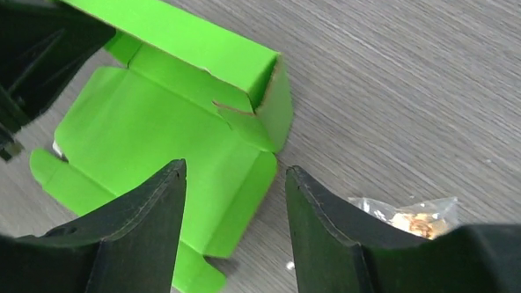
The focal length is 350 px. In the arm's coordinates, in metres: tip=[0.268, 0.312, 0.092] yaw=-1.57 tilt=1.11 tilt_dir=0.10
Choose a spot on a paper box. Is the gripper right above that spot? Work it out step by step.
Paper box: at (199, 94)
Spot straight below the gripper: (255, 181)
Error right in the image ≈ -0.038 m
Error up in the image ≈ 0.058 m
Image right, in the arm's axes = (cos(yaw), sin(yaw)) = (cos(-1.57), sin(-1.57)) = (0.001, -1.000)
Image up, in the arm's axes = (-sin(yaw), cos(yaw)) = (1.000, 0.001)
Move = error right × image right + error up × image up = -0.038 × (0.001, -1.000) + 0.058 × (1.000, 0.001) = (0.058, 0.038) m
Goal = tip + move = (0.268, 0.312) + (0.058, 0.038) = (0.326, 0.350) m
Distance to move = √(0.058² + 0.038²) = 0.069 m
Lined up (within 0.02 m)? 0.069 ≥ 0.02, so no
